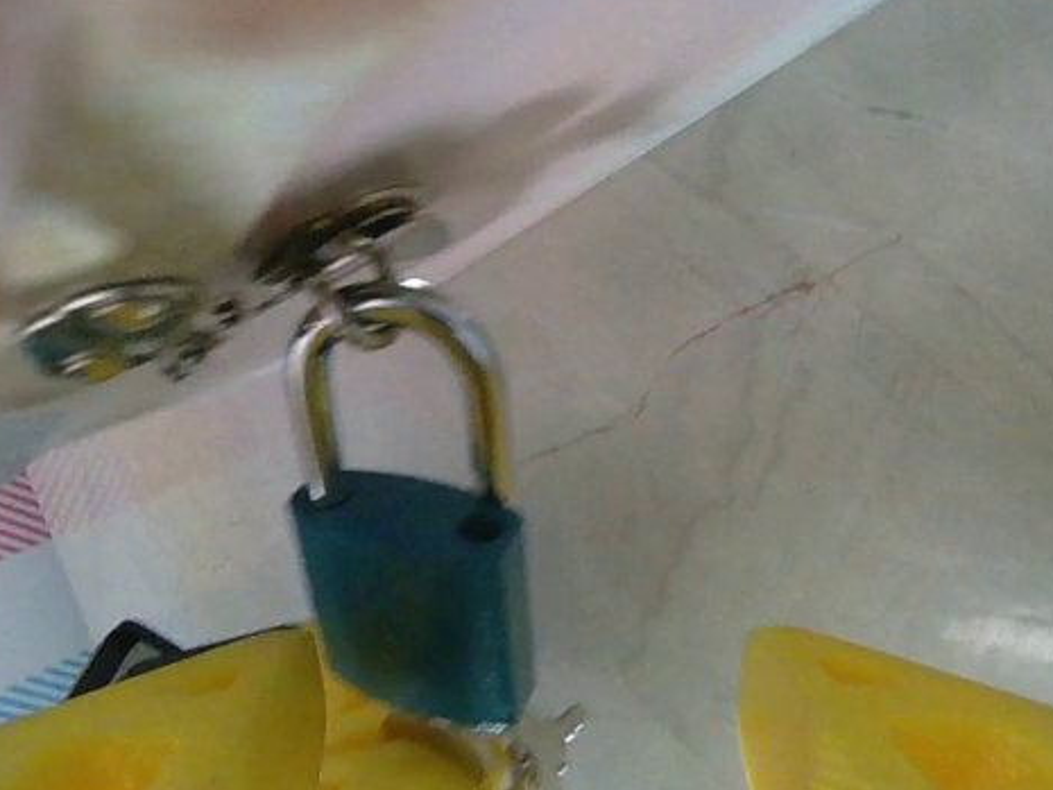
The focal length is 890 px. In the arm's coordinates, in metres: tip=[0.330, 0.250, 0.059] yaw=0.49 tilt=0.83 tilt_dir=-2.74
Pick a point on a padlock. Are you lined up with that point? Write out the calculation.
Padlock: pixel (411, 557)
Spot straight below the gripper: (786, 498)
Gap right in the image ≈ -0.009 m
Gap up in the image ≈ 0.014 m (measured in the arm's xy plane; from this camera angle, the point appears below the landing spot)
Image right, in the arm's axes = (cos(yaw), sin(yaw)) = (cos(0.49), sin(0.49)) = (0.882, 0.471)
Image up, in the arm's axes = (-sin(yaw), cos(yaw)) = (-0.471, 0.882)
Move = gap right × image right + gap up × image up = -0.009 × (0.882, 0.471) + 0.014 × (-0.471, 0.882) = (-0.015, 0.008) m
Target = tip + move = (0.330, 0.250) + (-0.015, 0.008) = (0.315, 0.258) m
Length of the move = √((-0.015)² + 0.008²) = 0.017 m
Lined up (within 0.02 m)? 0.017 < 0.02, so yes
